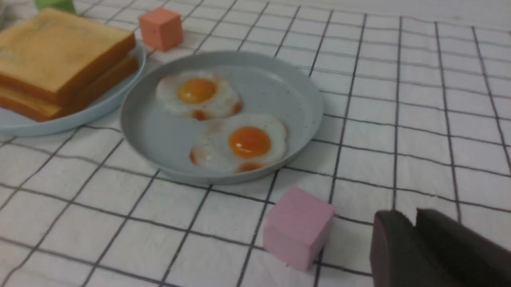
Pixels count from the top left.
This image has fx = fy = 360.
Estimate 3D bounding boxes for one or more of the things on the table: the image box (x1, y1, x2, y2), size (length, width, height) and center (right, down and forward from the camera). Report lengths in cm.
- pink cube: [263, 187, 335, 272], [3.7, 3.6, 3.4], [2.9, 6.0, 24.0] cm

